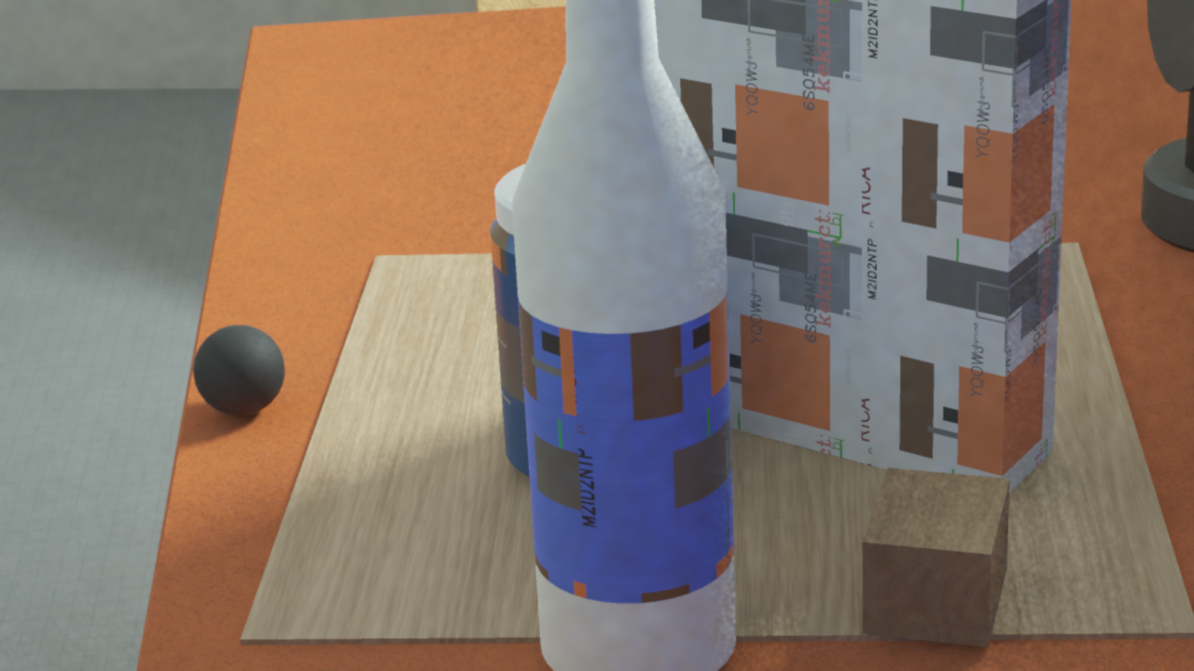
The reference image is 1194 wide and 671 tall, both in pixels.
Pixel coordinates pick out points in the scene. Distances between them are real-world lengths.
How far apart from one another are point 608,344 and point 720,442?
67 millimetres

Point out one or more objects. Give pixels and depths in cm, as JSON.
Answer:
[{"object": "ball", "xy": [239, 370], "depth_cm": 110.6}]

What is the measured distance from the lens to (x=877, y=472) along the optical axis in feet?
3.438

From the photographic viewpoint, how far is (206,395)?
3.660 feet

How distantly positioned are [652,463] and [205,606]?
0.735 ft

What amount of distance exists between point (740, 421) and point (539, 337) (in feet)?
0.821

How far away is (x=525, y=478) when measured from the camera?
105.8 centimetres

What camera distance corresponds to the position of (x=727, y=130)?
1.028m

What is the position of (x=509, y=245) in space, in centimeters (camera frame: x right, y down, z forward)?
(-3.7, -3.8, 100.6)

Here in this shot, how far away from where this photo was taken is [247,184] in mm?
1404

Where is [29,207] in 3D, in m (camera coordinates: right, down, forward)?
(-0.781, -0.177, 3.307)

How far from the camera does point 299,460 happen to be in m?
1.088

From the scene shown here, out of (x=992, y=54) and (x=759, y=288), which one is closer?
(x=992, y=54)

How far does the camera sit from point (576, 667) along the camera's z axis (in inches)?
35.65

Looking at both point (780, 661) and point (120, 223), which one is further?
point (120, 223)

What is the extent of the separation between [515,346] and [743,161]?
0.126 meters

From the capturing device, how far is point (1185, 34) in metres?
1.217

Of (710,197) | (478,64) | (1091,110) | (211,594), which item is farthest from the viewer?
(478,64)
